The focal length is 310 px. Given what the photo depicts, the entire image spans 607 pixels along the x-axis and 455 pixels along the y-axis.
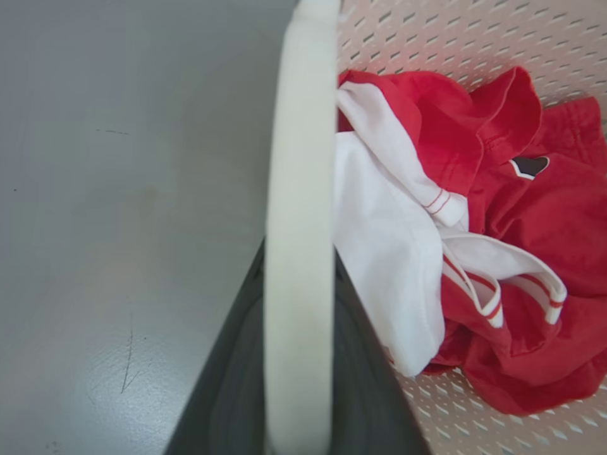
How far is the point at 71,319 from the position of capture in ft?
0.594

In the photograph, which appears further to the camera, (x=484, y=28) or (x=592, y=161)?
(x=592, y=161)

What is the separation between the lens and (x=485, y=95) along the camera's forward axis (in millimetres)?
174

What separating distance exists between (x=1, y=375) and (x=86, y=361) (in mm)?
48

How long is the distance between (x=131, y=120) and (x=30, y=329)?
141mm

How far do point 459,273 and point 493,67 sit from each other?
11.7 centimetres

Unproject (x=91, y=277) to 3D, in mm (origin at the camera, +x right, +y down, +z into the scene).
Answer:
(-131, 31, 183)

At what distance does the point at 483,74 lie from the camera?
0.578 feet

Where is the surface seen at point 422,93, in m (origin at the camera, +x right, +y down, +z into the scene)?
(0.064, -0.073, 0.169)

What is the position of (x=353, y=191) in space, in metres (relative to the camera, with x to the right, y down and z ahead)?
(0.024, -0.018, 0.150)

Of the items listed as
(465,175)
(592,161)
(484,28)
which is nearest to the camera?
(484,28)

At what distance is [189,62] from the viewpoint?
18.7 cm

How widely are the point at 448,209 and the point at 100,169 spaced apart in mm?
197

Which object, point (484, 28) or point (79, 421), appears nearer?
point (484, 28)

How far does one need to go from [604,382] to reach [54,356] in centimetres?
33.1

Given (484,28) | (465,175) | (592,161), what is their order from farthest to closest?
(592,161) > (465,175) > (484,28)

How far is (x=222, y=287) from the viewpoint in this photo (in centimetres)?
20.9

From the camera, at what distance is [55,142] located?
0.552 feet

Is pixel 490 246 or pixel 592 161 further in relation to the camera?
pixel 592 161

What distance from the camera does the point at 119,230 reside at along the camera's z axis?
7.28 inches

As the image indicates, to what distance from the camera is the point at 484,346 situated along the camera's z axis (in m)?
0.170

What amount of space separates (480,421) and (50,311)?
0.822 feet

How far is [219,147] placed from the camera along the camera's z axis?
0.653 feet
